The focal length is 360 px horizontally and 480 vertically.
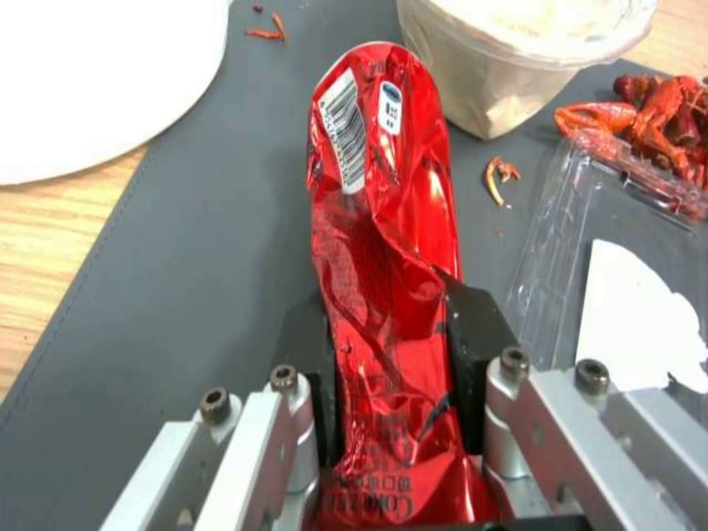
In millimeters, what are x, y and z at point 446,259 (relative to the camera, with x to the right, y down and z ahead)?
(31, -2, 117)

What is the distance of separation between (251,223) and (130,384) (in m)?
0.07

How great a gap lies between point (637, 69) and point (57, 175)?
43.6 cm

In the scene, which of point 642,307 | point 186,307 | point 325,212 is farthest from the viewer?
point 642,307

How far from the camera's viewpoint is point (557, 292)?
17.3 cm

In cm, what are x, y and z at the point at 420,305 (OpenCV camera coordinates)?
(1.9, 0.8, 10.1)

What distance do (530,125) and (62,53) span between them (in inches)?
9.71

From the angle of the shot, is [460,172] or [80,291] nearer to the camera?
[80,291]

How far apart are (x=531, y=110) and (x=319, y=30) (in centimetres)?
14.6

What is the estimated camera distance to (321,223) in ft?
0.38

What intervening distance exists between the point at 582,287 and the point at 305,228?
0.454ft

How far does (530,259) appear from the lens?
7.05 inches

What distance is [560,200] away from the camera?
20.3 centimetres

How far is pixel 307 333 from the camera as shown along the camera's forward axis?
0.335 feet

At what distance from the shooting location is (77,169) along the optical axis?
0.508 feet

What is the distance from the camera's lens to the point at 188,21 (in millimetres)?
152

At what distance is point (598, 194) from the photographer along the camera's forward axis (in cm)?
21.1

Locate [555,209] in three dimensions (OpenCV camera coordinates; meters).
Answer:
(0.113, -0.025, 0.199)

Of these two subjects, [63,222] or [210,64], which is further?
[210,64]

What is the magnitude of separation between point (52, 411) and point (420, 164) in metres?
0.14

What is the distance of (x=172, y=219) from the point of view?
6.28 inches

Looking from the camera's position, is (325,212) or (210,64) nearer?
(325,212)

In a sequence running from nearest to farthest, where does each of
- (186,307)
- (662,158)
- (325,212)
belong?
(325,212)
(186,307)
(662,158)
